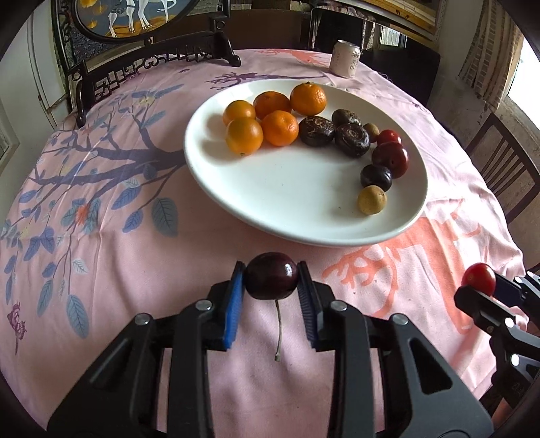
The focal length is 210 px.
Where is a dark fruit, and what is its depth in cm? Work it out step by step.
Pixel: (270, 276)
Endpoints: (243, 276), (298, 276)
Size in the image = 298 - 243 = 55 px
Real size ≈ 2.9 cm
Distance = focal length * real size / size in the image = 210 * 2.9 / 55 = 11.1 cm
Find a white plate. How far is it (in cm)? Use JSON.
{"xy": [297, 192], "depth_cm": 17.6}
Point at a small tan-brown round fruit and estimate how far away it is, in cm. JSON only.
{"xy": [372, 198], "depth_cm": 15.2}
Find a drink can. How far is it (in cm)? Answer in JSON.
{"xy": [346, 54], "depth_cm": 33.6}
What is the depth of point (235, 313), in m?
0.084
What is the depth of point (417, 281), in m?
0.141
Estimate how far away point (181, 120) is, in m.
0.235
